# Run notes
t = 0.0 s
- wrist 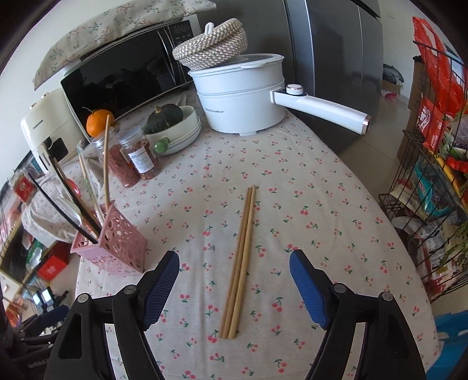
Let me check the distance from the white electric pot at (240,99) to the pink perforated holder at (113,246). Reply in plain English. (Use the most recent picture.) I'd say 0.352 m.
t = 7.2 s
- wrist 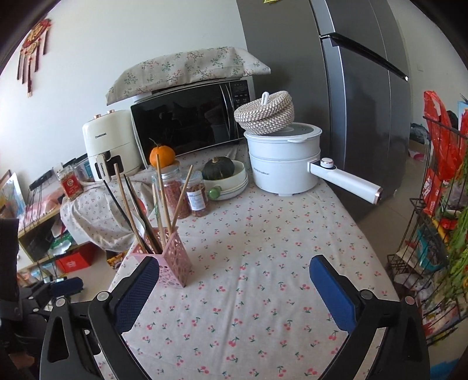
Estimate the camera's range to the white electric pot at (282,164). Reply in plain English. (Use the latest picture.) Maybe 0.451 m.
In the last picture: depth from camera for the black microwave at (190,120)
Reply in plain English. 0.590 m, roughly.
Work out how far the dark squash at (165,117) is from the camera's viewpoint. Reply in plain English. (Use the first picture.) It's 0.374 m away.
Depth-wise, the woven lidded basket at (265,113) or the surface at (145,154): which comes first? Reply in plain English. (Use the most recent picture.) The woven lidded basket at (265,113) is the nearer one.
